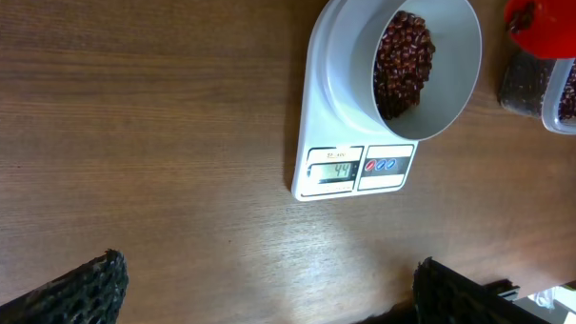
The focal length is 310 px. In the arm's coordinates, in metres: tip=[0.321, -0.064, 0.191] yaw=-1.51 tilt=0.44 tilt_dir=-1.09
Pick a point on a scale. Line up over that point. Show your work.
Scale: at (354, 158)
Going straight down, the gripper lands at: (185, 142)
Offset right in the picture ≈ 0.172 m
Offset up in the picture ≈ -0.025 m
Picture right, in the arm's axes = (cos(yaw), sin(yaw)) = (cos(-1.51), sin(-1.51)) = (0.061, -0.998)
Picture up, in the arm's axes = (-sin(yaw), cos(yaw)) = (0.998, 0.061)
Move = offset right × picture right + offset up × picture up = 0.172 × (0.061, -0.998) + (-0.025) × (0.998, 0.061) = (-0.014, -0.173) m
New position = tip + move = (0.321, -0.064) + (-0.014, -0.173) = (0.307, -0.237) m
Distance to move = √((-0.014)² + (-0.173)²) = 0.174 m
Lined up before moving (within 0.02 m)? 0.174 ≥ 0.02, so no
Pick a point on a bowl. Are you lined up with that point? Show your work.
Bowl: at (445, 10)
Going straight down, the gripper lands at: (185, 142)
Offset right in the picture ≈ 0.211 m
Offset up in the picture ≈ 0.113 m
Picture right, in the arm's axes = (cos(yaw), sin(yaw)) = (cos(-1.51), sin(-1.51)) = (0.061, -0.998)
Picture up, in the arm's axes = (-sin(yaw), cos(yaw)) = (0.998, 0.061)
Move = offset right × picture right + offset up × picture up = 0.211 × (0.061, -0.998) + 0.113 × (0.998, 0.061) = (0.126, -0.204) m
New position = tip + move = (0.321, -0.064) + (0.126, -0.204) = (0.447, -0.268) m
Distance to move = √(0.126² + (-0.204)²) = 0.240 m
Lined up (within 0.02 m)? 0.240 ≥ 0.02, so no
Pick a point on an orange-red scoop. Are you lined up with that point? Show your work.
Orange-red scoop: at (548, 40)
Going straight down, the gripper lands at: (185, 142)
Offset right in the picture ≈ 0.211 m
Offset up in the picture ≈ 0.083 m
Picture right, in the arm's axes = (cos(yaw), sin(yaw)) = (cos(-1.51), sin(-1.51)) = (0.061, -0.998)
Picture up, in the arm's axes = (-sin(yaw), cos(yaw)) = (0.998, 0.061)
Move = offset right × picture right + offset up × picture up = 0.211 × (0.061, -0.998) + 0.083 × (0.998, 0.061) = (0.096, -0.206) m
New position = tip + move = (0.321, -0.064) + (0.096, -0.206) = (0.417, -0.270) m
Distance to move = √(0.096² + (-0.206)²) = 0.227 m
Lined up (within 0.02 m)? 0.227 ≥ 0.02, so no
